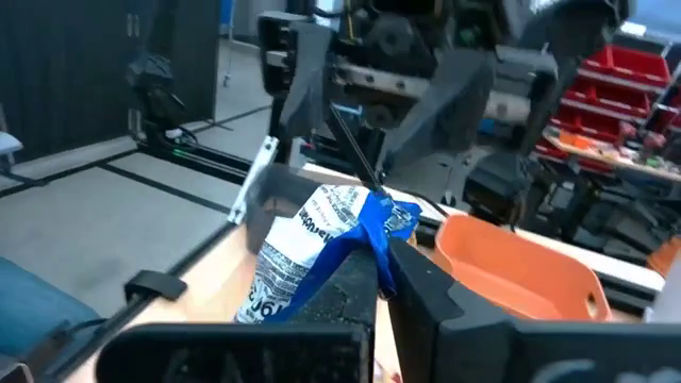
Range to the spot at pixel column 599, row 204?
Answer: 2.54 meters
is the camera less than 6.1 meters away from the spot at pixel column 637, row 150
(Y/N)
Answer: Y
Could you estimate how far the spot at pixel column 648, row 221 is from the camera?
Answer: 2.80 meters
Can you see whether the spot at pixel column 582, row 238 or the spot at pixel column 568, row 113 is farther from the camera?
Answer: The spot at pixel column 568, row 113
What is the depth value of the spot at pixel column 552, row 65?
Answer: 0.17 meters
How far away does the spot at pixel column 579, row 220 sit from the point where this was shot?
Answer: 2.53 meters
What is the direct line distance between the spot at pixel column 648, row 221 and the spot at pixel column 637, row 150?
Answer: 0.61 meters
